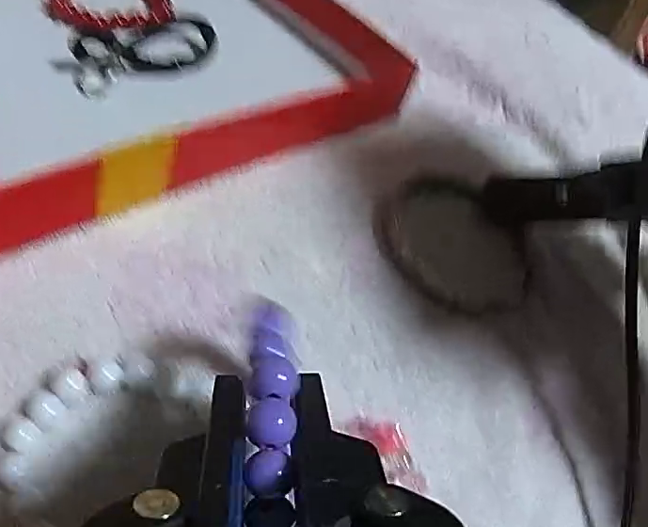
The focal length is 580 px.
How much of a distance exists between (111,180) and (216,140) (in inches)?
1.54

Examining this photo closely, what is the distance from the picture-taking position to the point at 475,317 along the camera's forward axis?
0.199 m

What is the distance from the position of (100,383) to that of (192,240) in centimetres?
5.9

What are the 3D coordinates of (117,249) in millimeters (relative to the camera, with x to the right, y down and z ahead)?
(-65, -4, 173)

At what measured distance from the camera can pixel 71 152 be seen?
0.620 ft

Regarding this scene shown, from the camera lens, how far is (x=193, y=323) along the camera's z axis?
16.6 cm

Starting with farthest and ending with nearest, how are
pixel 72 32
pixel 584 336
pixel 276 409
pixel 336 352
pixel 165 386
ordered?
pixel 72 32 → pixel 584 336 → pixel 336 352 → pixel 165 386 → pixel 276 409

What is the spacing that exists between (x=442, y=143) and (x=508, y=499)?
0.164 metres

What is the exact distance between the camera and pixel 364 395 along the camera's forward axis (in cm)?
16.8

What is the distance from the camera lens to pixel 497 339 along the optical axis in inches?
7.73

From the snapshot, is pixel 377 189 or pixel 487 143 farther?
pixel 487 143

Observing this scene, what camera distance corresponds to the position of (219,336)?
166mm

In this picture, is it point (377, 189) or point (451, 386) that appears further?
point (377, 189)

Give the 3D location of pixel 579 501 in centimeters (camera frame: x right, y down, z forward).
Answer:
(8.7, 7.9, 16.8)

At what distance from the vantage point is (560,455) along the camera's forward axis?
17.6 centimetres

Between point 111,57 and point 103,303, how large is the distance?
118 millimetres

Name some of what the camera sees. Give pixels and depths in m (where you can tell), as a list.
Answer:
- purple bead bracelet (271, 416)
- red bead bracelet (108, 6)
- white bead bracelet (62, 411)
- red tray (108, 184): 0.166 m
- pink bead bracelet (380, 439)
- black cord (156, 49)

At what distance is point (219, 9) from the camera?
281 mm
